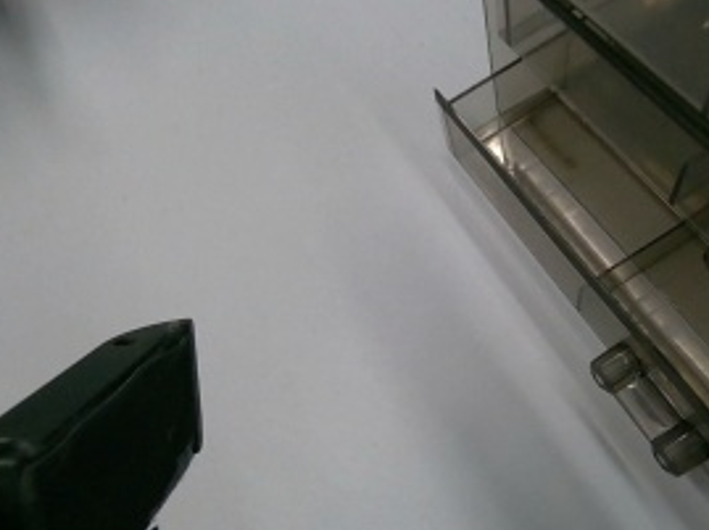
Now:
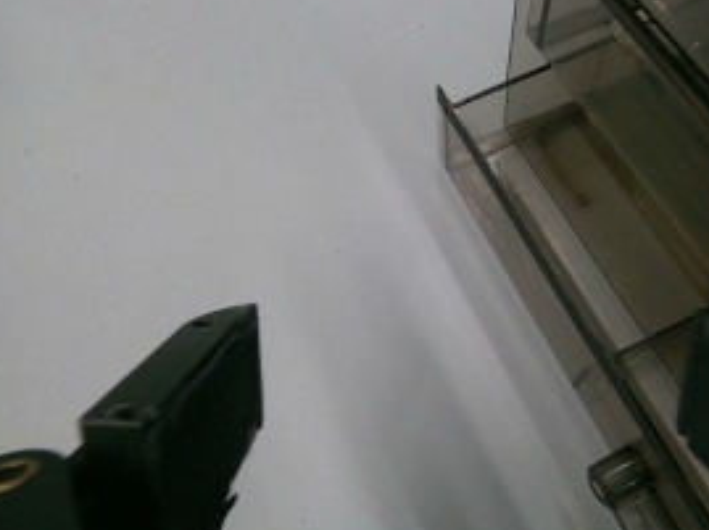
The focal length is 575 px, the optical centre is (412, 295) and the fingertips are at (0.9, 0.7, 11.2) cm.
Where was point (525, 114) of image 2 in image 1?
[513, 102]
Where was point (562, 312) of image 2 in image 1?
[559, 250]
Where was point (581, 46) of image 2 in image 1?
[542, 40]
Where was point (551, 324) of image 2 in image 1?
[551, 263]
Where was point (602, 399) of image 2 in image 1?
[597, 311]
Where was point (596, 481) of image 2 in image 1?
[597, 373]
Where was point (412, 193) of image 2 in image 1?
[429, 179]
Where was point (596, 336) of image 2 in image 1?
[586, 261]
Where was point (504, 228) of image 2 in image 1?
[505, 193]
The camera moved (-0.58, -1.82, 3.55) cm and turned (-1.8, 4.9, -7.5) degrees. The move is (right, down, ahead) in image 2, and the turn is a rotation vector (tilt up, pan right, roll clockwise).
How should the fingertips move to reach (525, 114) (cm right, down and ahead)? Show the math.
In image 1: (513, 102)
Lens distortion: small
With the camera's turn undone = (513, 102) rotated by (1.8, -4.9, 7.5) degrees = (489, 96)
Disparity in x = 489 - 525 = -36 px
Pixels from centre = 489 - 412 = 77 px
Depth = (focal length * move right - pixels from centre * move ahead) / disparity = (575 * (-0.58) - 77 * 3.55) / (-36) = (-333.5 - 273.35) / (-36) = -606.85 / (-36) = 16.9 cm
Right of the camera = (x - centre x) * depth / focal length = (525 - 412) * 16.9 / 575 = 3.3 cm
Down from the camera = (y - centre y) * depth / focal length = (114 - 295) * 16.9 / 575 = -5.3 cm
From the fingertips = (right, down, depth) - fingertips = (3.3, -5.3, 16.9) - (0.9, 0.7, 11.2) = (2.4, -6.0, 5.7) cm
Between the fingers? no
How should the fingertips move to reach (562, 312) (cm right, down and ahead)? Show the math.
In image 1: (559, 250)
Lens distortion: small
With the camera's turn undone = (559, 250) rotated by (1.8, -4.9, 7.5) degrees = (514, 249)
Disparity in y = 249 - 312 = -63 px
Pixels from centre = 249 - 295 = -46 px
Depth = (focal length * move down - pixels from centre * move ahead) / disparity = (575 * (-1.82) - (-46) * 3.55) / (-63) = (-1046.5 - (-163.3)) / (-63) = -883.2 / (-63) = 14.0 cm
Right of the camera = (x - centre x) * depth / focal length = (562 - 412) * 14.0 / 575 = 3.7 cm
Down from the camera = (y - centre y) * depth / focal length = (312 - 295) * 14.0 / 575 = 0.4 cm
From the fingertips = (right, down, depth) - fingertips = (3.7, 0.4, 14.0) - (0.9, 0.7, 11.2) = (2.8, -0.3, 2.8) cm
Between the fingers? no
